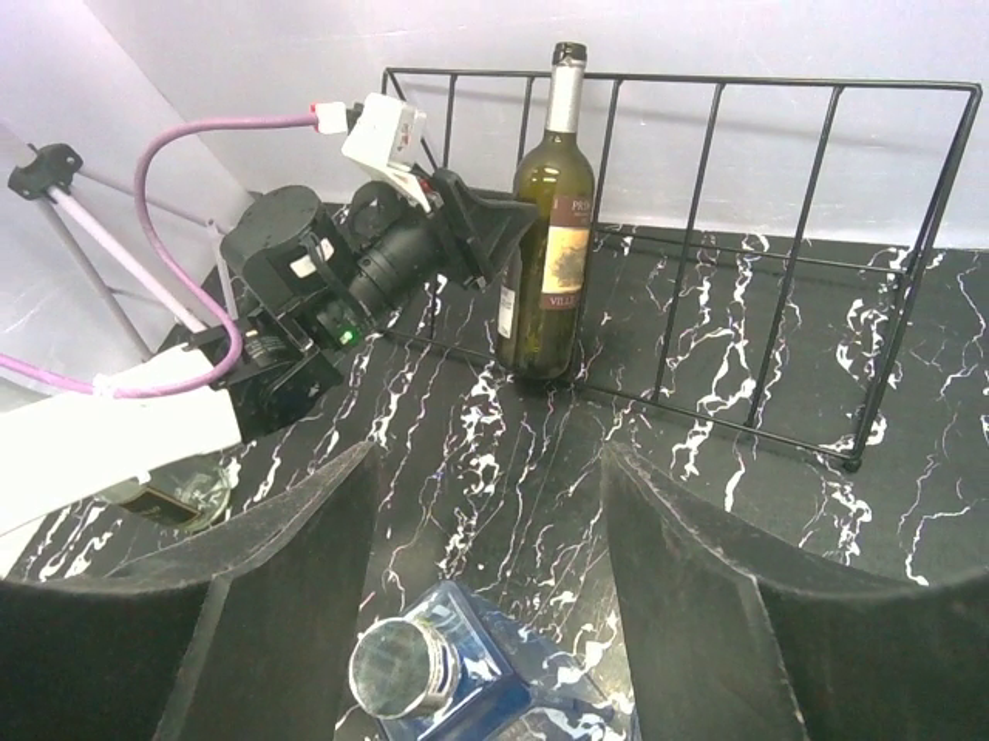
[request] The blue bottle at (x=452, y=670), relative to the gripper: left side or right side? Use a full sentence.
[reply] To reach the blue bottle at (x=452, y=670), the hand has to go left.
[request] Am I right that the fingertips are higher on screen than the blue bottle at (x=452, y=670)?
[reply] Yes.
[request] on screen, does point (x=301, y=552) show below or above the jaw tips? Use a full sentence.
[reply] Point (x=301, y=552) appears below the jaw tips in the frame.
